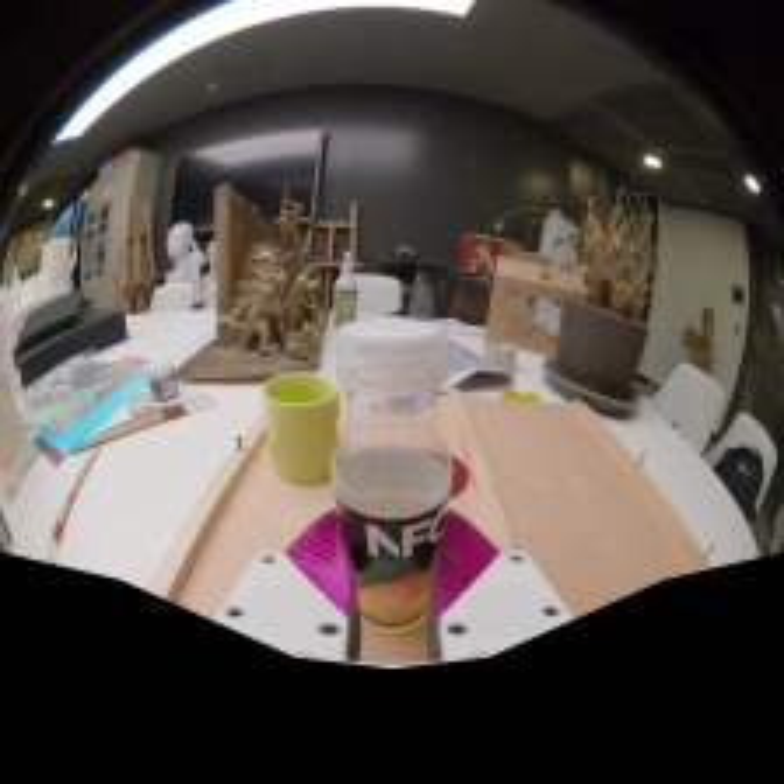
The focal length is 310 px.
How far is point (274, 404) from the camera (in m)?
0.264
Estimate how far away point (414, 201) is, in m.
2.154
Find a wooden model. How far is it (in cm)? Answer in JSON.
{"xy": [271, 281], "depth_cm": 52.7}
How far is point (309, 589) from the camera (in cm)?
7.7
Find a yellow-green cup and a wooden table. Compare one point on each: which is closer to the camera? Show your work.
Yellow-green cup: at (306, 425), depth ≈ 27.3 cm
Wooden table: at (579, 491), depth ≈ 31.6 cm
Comparison: 27.3 < 31.6
Closer: yellow-green cup
